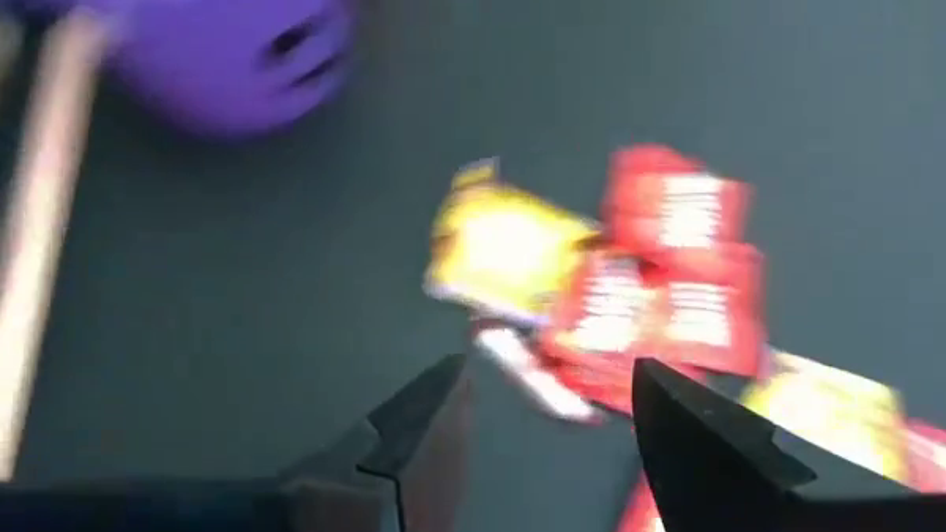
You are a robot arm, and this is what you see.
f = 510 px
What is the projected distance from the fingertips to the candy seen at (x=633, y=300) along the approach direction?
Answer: Close to 0.165m.
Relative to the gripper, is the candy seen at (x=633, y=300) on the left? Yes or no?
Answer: no
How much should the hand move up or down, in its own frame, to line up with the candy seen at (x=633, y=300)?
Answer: You'd move 0.051m down.
